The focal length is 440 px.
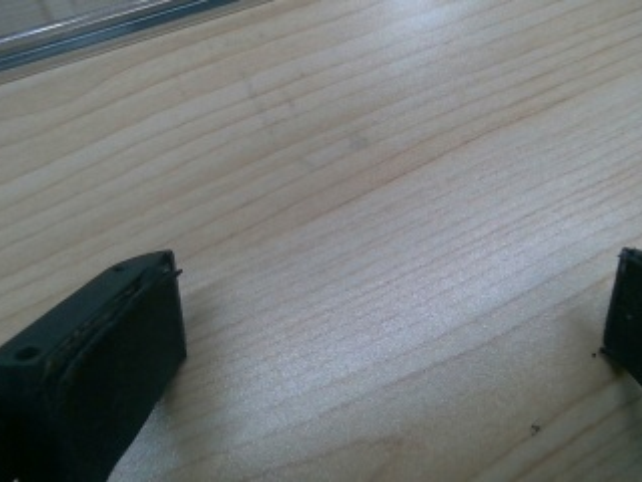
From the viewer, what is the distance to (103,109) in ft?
0.43

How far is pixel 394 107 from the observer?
12.6 centimetres

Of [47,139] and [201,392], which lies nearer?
[201,392]

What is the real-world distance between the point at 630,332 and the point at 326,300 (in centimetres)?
6.1

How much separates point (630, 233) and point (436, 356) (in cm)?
5.9

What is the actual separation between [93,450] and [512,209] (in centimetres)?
10.1

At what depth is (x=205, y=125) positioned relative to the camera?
0.13m

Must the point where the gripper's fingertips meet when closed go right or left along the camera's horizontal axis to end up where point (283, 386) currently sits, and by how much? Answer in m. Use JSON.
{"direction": "left", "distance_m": 0.024}

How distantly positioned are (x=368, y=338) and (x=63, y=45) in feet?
0.43

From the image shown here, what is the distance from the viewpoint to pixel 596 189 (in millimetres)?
110

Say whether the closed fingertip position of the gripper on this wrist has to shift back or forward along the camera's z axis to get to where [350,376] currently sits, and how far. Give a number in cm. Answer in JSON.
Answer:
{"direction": "back", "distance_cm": 1.9}

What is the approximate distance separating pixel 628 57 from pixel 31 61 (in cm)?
18.6

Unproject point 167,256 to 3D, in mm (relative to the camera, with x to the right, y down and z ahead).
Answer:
(-29, 3, 84)

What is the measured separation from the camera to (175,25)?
146 mm

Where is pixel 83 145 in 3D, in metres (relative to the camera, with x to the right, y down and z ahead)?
(-0.067, -0.027, 0.127)

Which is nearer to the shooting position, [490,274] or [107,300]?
[107,300]

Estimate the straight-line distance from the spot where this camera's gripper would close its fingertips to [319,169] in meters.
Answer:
0.03

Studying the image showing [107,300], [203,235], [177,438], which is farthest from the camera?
[203,235]

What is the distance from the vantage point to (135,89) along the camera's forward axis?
5.32 inches

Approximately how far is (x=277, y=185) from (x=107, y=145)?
0.168ft

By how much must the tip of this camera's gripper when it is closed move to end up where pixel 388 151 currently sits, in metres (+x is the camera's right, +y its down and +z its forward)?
(0.002, -0.032, 0.007)

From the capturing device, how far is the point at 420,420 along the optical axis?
8.9cm

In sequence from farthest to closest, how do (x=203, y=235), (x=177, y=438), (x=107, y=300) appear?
(x=203, y=235)
(x=177, y=438)
(x=107, y=300)

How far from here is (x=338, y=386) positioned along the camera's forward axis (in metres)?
0.09

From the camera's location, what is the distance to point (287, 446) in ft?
0.29

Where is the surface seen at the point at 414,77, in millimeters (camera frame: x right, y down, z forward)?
(29, -50, 131)
